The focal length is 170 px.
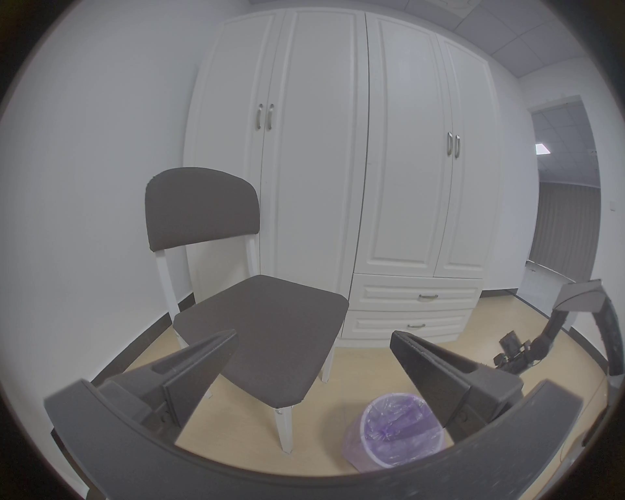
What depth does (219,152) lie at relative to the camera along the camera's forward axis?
1.917 ft

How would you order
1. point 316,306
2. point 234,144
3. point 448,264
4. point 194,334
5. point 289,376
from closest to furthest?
point 289,376, point 194,334, point 316,306, point 234,144, point 448,264

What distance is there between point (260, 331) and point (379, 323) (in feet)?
2.12

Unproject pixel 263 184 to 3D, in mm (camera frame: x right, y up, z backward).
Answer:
(-189, 259, -616)

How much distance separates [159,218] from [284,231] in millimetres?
441

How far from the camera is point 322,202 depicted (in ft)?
2.06

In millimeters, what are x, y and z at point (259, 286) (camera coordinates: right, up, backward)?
(-175, -120, -543)

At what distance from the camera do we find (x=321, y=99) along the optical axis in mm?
515

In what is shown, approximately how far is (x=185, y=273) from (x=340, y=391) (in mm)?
1069

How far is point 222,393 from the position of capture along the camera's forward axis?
0.50m

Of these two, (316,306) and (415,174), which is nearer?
(316,306)

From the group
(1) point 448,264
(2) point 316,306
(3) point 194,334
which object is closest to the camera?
(3) point 194,334

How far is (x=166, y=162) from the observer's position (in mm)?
651

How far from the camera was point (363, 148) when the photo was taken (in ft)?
1.85

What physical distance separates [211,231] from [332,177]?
17.95 inches

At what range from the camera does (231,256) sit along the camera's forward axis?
2.268 feet

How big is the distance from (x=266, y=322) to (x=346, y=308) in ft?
0.78

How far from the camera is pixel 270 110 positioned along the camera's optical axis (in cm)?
52.9

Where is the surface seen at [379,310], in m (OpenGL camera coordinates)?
(0.318, -0.279, -0.741)

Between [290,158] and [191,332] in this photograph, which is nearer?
[191,332]

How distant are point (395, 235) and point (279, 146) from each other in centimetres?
57.9

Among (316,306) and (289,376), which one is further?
(316,306)

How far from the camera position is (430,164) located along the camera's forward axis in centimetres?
55.9
